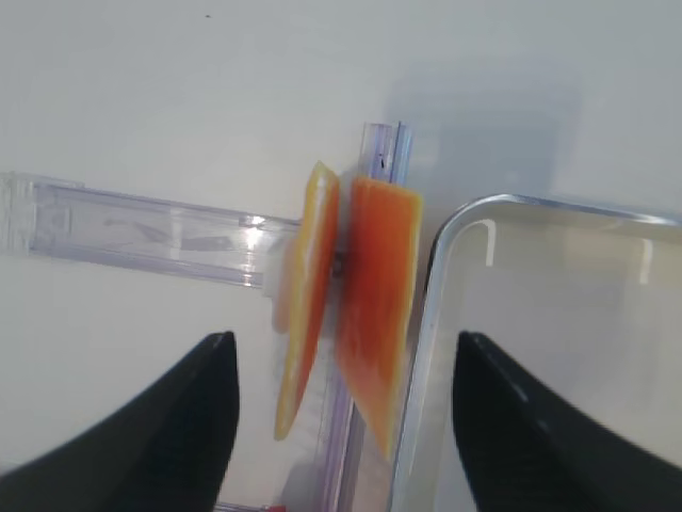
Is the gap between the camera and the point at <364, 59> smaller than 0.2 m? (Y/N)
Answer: N
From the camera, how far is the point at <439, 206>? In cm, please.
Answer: 24.4 cm
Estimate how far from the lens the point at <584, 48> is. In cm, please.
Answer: 23.3 cm
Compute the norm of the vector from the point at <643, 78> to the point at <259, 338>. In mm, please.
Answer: 212 mm
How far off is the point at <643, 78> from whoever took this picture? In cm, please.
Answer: 23.3 cm
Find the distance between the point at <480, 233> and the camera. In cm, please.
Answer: 24.5 cm
